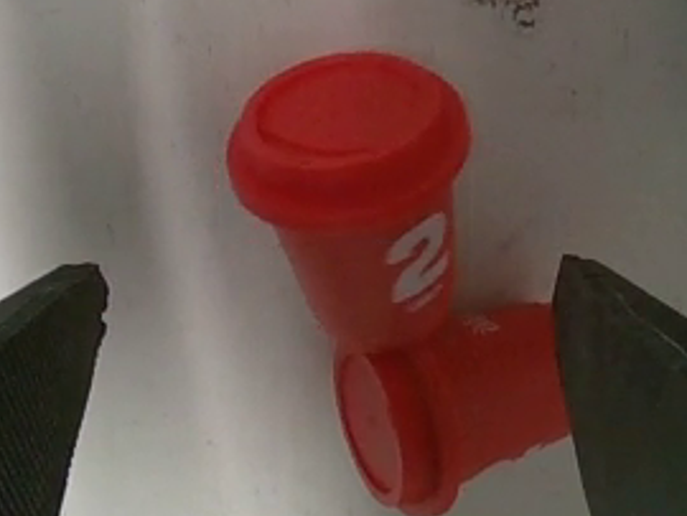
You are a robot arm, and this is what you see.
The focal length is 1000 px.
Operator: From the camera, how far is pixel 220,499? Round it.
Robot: 0.20 metres.
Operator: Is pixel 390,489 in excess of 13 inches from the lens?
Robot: No.
